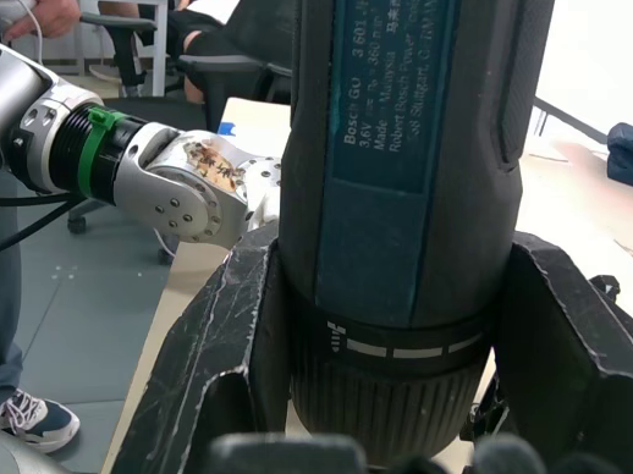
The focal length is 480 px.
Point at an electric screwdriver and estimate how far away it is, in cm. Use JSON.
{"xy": [422, 33], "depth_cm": 5.8}
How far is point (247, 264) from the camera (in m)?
0.074
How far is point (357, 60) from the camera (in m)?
0.061
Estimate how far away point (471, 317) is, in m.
0.074
